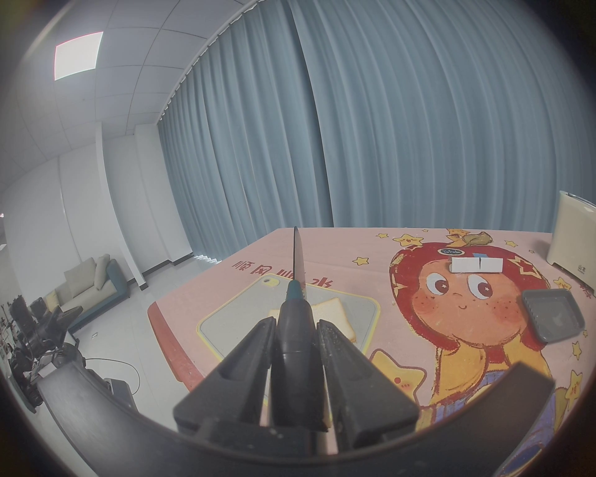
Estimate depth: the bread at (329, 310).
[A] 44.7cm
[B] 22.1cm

B

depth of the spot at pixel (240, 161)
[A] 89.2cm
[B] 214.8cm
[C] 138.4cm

C

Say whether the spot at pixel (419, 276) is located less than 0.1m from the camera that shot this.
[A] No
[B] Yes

A

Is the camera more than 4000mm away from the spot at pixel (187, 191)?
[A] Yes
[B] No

B

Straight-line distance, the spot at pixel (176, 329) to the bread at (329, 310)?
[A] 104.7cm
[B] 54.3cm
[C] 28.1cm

C

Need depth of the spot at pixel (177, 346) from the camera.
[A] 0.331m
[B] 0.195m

B

